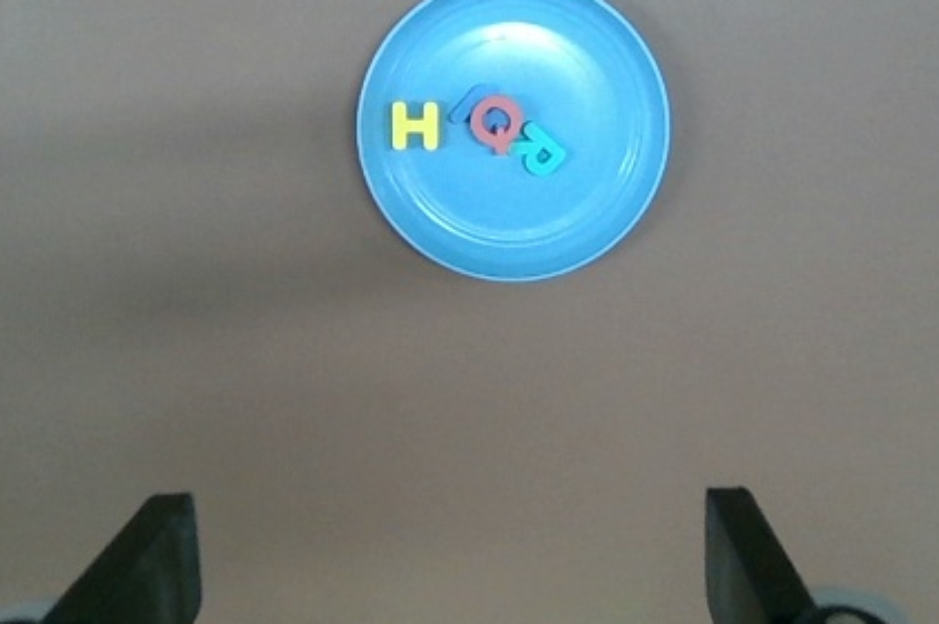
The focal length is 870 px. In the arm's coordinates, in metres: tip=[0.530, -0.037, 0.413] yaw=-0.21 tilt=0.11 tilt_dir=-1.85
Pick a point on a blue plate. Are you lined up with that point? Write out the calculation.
Blue plate: pixel (514, 108)
Going straight down, the gripper lands at: (493, 143)
Offset right in the image ≈ 0.014 m
Offset up in the image ≈ 0.022 m
Image right, in the arm's axes = (cos(yaw), sin(yaw)) = (cos(-0.21), sin(-0.21)) = (0.978, -0.208)
Image up, in the arm's axes = (-sin(yaw), cos(yaw)) = (0.208, 0.978)
Move = offset right × image right + offset up × image up = 0.014 × (0.978, -0.208) + 0.022 × (0.208, 0.978) = (0.018, 0.019) m
Target = tip + move = (0.530, -0.037) + (0.018, 0.019) = (0.548, -0.018) m
Distance to move = √(0.018² + 0.019²) = 0.026 m
Lined up (within 0.02 m)? 0.026 ≥ 0.02, so no
